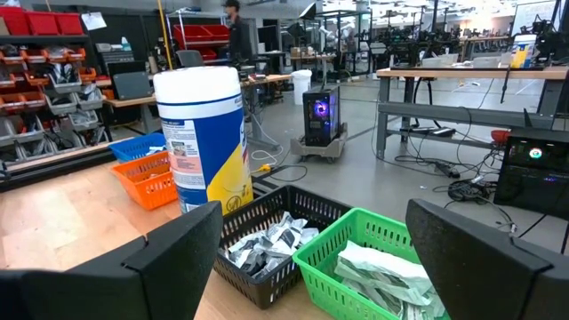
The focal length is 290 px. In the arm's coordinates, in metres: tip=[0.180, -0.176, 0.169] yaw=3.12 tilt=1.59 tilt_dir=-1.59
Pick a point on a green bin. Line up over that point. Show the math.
Green bin: pixel (372, 230)
Spot straight below the gripper: below the picture
Error right in the picture ≈ 0.075 m
Error up in the picture ≈ 0.177 m
Picture right, in the arm's axes = (cos(yaw), sin(yaw)) = (cos(3.12), sin(3.12)) = (-1.000, 0.022)
Picture up, in the arm's axes = (-sin(yaw), cos(yaw)) = (-0.022, -1.000)
Move = error right * picture right + error up * picture up = 0.075 * (-1.000, 0.022) + 0.177 * (-0.022, -1.000) = (-0.079, -0.175) m
Goal = tip + move = (0.180, -0.176) + (-0.079, -0.175) = (0.101, -0.351) m
Length of the move = sqrt((-0.079)^2 + (-0.175)^2) = 0.192 m
Already lined up (within 0.02 m)? 0.192 >= 0.02, so no
